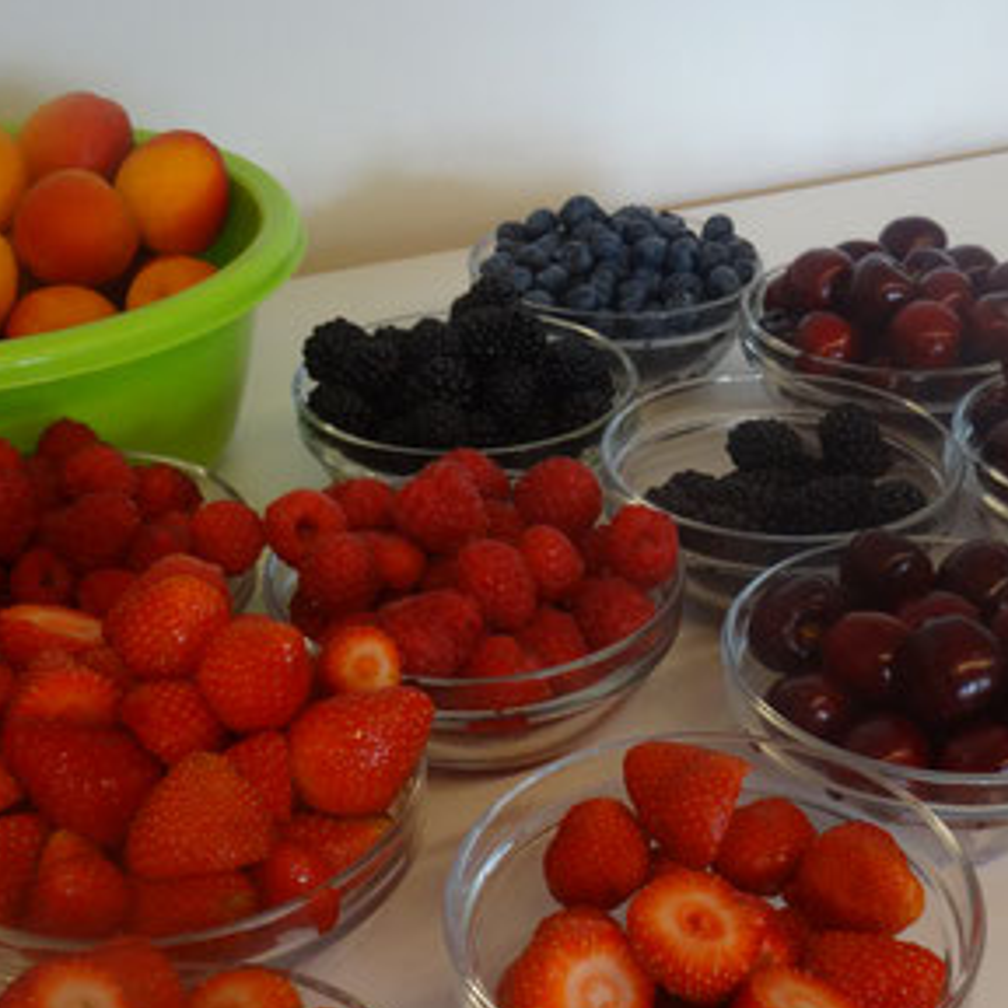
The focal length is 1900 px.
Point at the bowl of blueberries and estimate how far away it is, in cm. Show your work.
Pixel: (628, 278)
Opposite edges: (477, 243), (740, 306)
Apparent span = √((740 − 477)² + (306 − 243)²) = 270 px
True span ≈ 10.7 cm
Depth = focal length × true span / apparent span = 1900 × 10.7 / 270 = 75.3 cm
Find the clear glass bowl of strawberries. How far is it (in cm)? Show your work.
Pixel: (712, 950)
Opposite edges: (446, 922), (971, 971)
Apparent span = √((971 − 446)² + (971 − 922)²) = 527 px
True span ≈ 12.6 cm
Depth = focal length × true span / apparent span = 1900 × 12.6 / 527 = 45.4 cm
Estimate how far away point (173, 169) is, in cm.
65.7
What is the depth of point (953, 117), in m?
1.031
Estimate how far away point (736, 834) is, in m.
0.488
